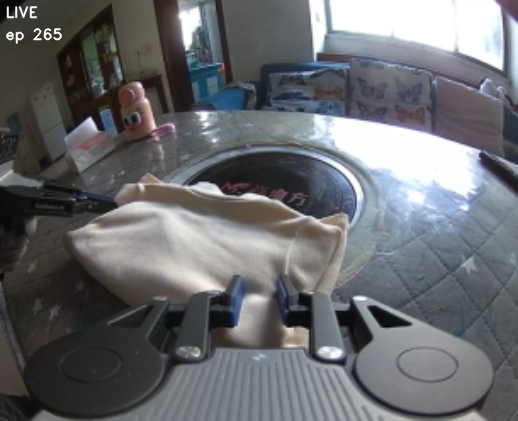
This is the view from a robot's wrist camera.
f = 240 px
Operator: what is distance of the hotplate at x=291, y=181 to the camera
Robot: 31.2 cm
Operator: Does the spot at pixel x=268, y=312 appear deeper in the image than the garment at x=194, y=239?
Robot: No
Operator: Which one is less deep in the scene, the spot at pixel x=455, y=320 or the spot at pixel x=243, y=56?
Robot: The spot at pixel x=455, y=320
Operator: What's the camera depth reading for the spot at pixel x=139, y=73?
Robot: 228.5 cm
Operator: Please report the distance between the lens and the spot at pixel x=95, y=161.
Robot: 48.2 cm
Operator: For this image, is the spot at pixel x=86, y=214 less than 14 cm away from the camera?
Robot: No
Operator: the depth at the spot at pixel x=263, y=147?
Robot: 40.2 cm
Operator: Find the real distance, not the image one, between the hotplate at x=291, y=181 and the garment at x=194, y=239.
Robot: 17.1 cm
